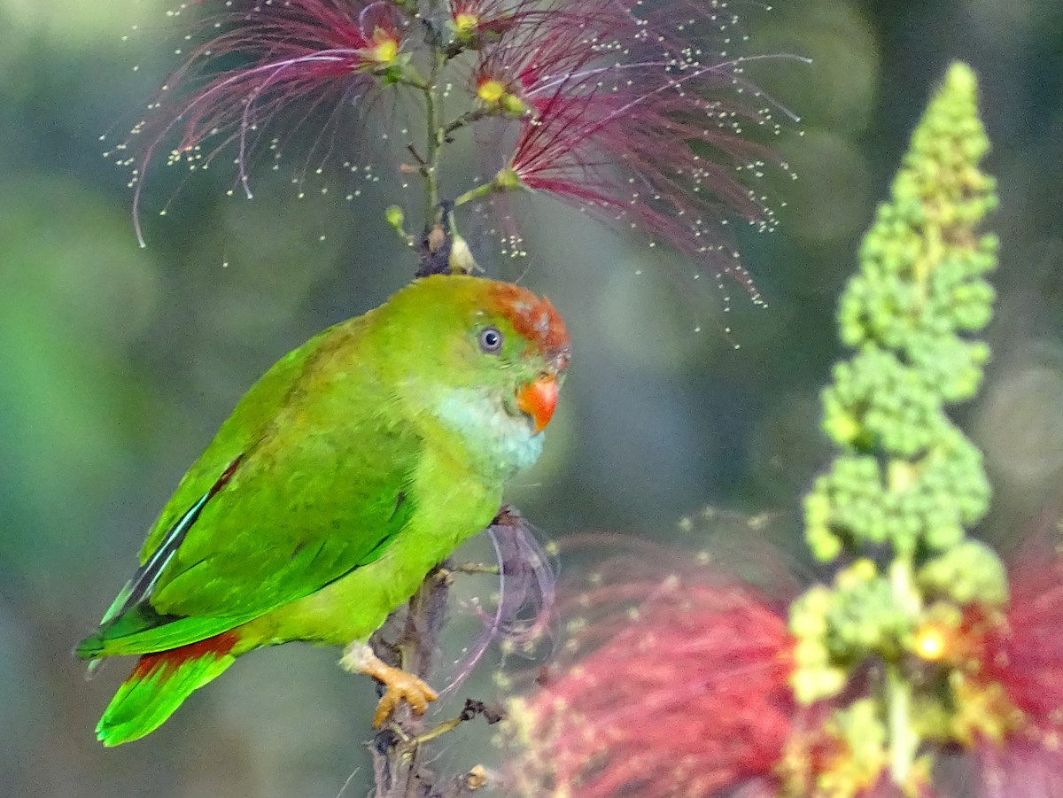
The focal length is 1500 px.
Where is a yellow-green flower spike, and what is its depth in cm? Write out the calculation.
Pixel: (912, 349)
Edge pixels: (882, 544), (958, 64)
Apparent size = √((958 − 882)² + (544 − 64)²) = 486 px
Physical size ≈ 9.2 cm
Distance from the camera = focal length × physical size ÷ apparent size = 1500 × 9.2 ÷ 486 = 28.4 cm
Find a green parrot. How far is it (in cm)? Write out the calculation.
Pixel: (336, 492)
Edge pixels: (97, 726), (544, 301)
Apparent size = √((544 − 97)² + (726 − 301)²) = 617 px
Physical size ≈ 14.1 cm
Distance from the camera = focal length × physical size ÷ apparent size = 1500 × 14.1 ÷ 617 = 34.3 cm
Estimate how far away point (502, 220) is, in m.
0.389
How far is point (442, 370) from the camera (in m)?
0.346
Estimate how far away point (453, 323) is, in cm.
34.0
